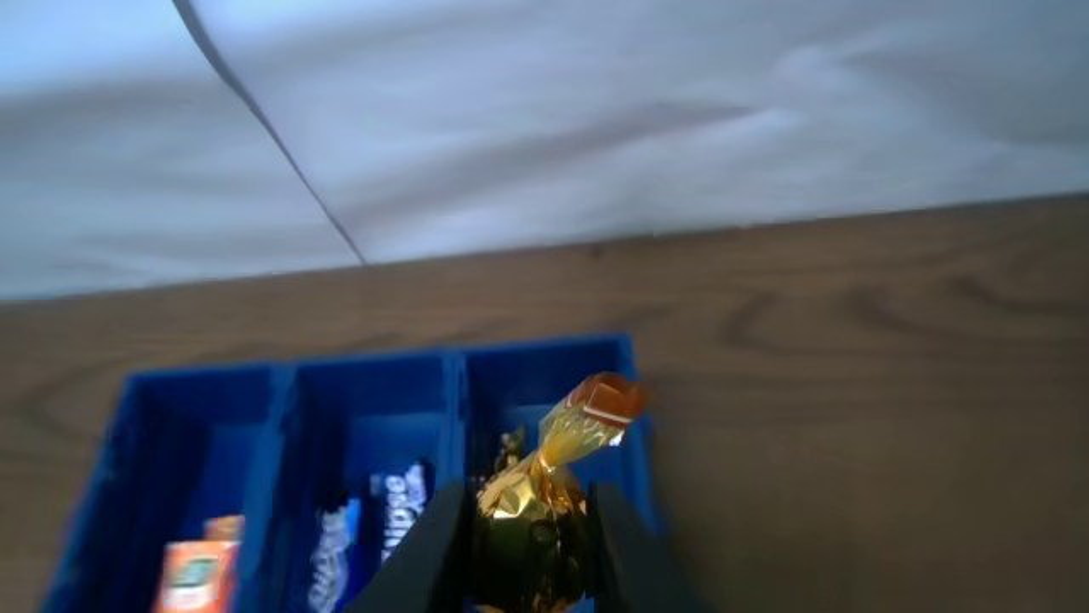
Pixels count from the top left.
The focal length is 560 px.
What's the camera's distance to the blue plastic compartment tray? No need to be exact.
12 inches.

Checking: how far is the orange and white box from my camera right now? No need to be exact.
12 inches.

